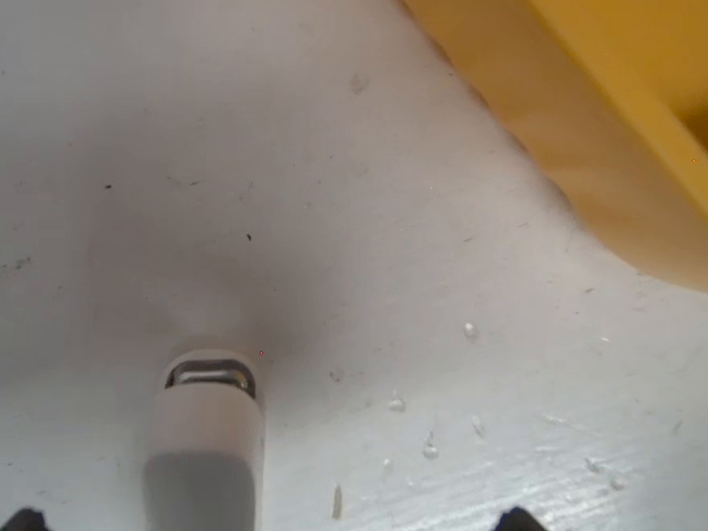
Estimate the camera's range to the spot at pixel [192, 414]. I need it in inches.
roughly 4.5in

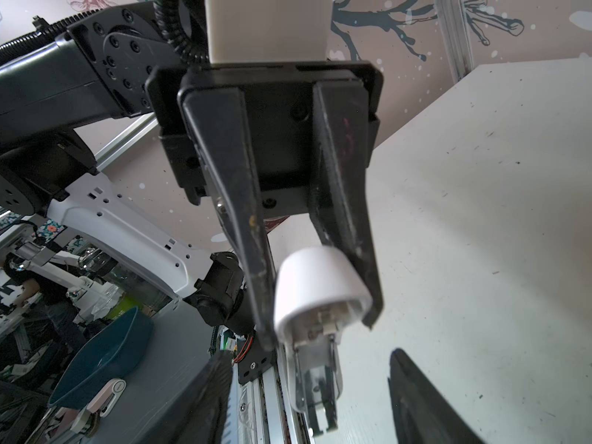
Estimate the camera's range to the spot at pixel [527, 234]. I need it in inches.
roughly 11.6in

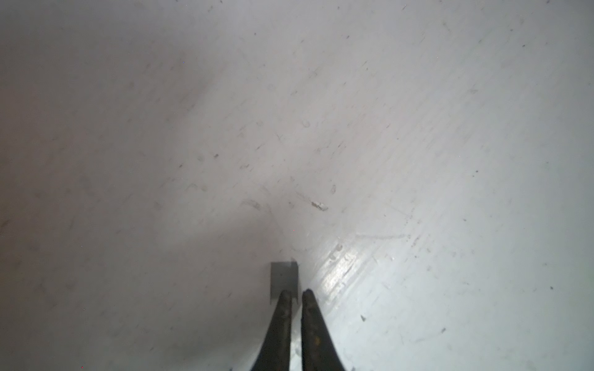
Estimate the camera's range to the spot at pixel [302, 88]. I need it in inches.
roughly 4.0in

